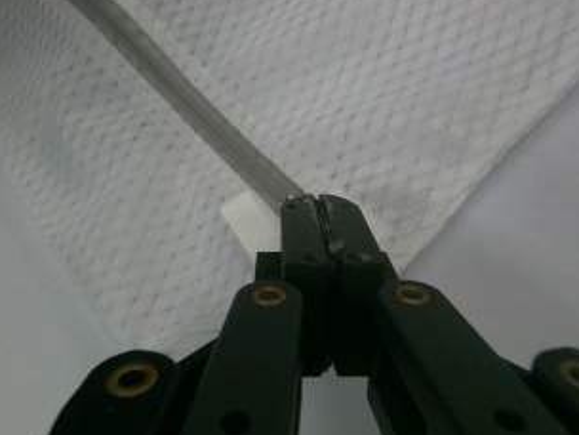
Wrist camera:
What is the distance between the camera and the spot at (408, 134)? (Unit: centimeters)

14.0 centimeters.

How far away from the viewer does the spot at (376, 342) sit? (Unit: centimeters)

7.4 centimeters.

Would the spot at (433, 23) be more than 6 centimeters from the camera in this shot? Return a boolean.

True

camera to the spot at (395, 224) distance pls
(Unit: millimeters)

117 millimeters.

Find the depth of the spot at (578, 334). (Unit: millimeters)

107 millimeters.

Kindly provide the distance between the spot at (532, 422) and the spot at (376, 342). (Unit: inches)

1.2 inches.

